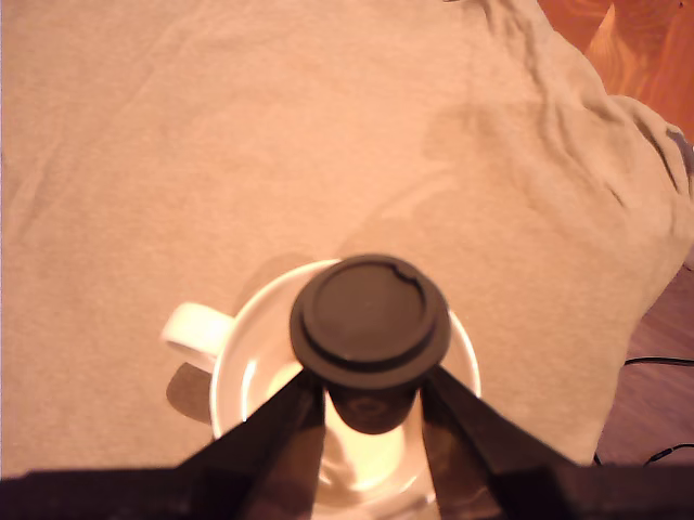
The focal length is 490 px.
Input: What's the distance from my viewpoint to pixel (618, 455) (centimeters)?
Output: 103.8
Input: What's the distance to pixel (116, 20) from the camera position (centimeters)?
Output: 29.8
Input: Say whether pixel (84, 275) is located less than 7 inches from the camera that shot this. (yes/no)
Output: No
